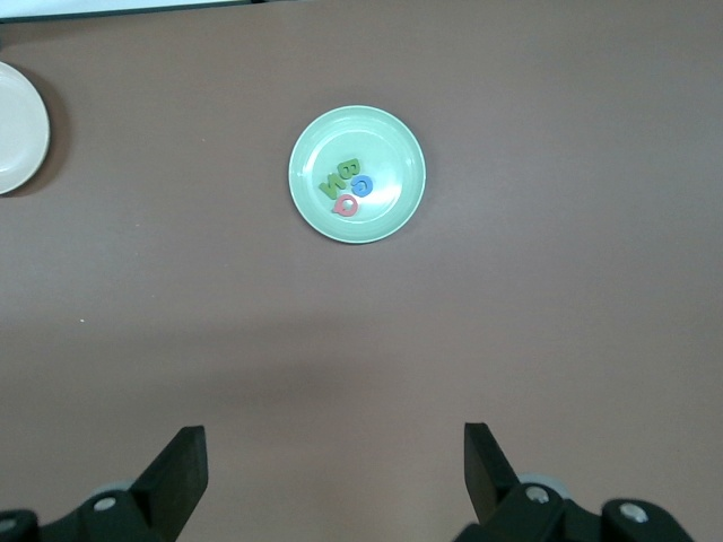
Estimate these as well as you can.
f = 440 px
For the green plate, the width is 199 millimeters.
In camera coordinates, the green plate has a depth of 651 millimeters.
